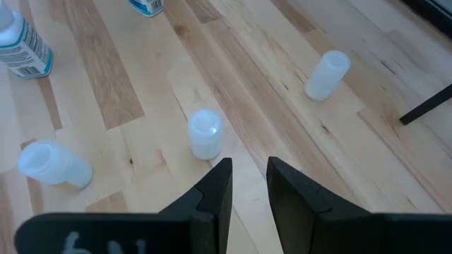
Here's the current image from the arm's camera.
After a horizontal flip of the picture, which one should I tell a viewer is the leftmost, the white bottle near 25,53 or the small translucent pale bluish-white bottle near 205,121?
(A) the white bottle
(B) the small translucent pale bluish-white bottle
Answer: B
If the gripper drifted off the white bottle near 25,53 and ended up over the small translucent pale bluish-white bottle near 205,121, which way did it drift, right or left?
(A) right
(B) left
Answer: A
